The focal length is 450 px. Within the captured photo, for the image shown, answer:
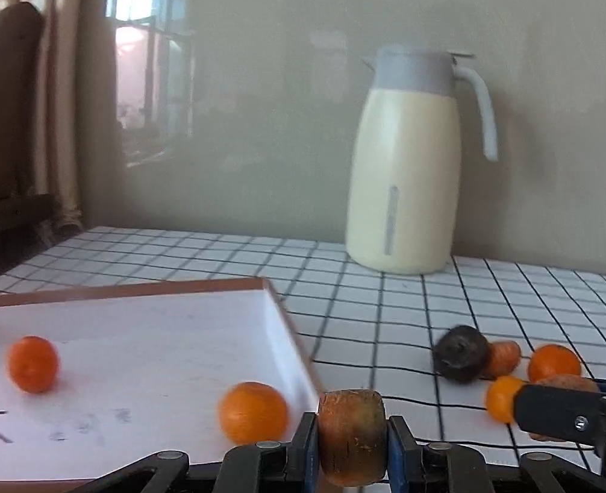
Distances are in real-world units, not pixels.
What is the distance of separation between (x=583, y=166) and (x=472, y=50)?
0.769 ft

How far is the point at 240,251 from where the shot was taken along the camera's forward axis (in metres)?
0.59

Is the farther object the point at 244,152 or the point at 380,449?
the point at 244,152

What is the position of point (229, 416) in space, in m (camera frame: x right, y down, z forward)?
(-0.041, 0.089, 0.227)

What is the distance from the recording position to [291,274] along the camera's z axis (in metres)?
0.52

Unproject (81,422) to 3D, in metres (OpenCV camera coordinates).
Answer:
(-0.144, 0.104, 0.245)

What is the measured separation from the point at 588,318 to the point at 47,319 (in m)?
0.54

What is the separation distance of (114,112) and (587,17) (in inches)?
29.87

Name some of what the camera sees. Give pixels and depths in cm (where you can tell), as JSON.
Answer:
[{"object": "brownish-orange carrot chunk", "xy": [352, 437], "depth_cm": 12.5}, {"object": "thin black cable", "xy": [464, 445]}, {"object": "dark fruit", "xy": [461, 360], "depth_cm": 30.0}, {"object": "white box", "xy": [288, 329], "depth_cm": 29.4}, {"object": "cream thermos jug", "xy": [405, 166], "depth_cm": 49.2}]

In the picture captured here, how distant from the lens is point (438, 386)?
0.999 ft

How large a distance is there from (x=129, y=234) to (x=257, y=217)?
0.657 feet

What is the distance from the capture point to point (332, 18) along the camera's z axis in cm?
59.7

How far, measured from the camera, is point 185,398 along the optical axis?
0.919 feet

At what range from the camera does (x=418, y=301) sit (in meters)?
0.46

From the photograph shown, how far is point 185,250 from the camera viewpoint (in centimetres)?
58.7

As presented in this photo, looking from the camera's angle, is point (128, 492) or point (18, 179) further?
point (18, 179)

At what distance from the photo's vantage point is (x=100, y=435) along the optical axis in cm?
23.6

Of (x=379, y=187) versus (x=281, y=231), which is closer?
(x=379, y=187)
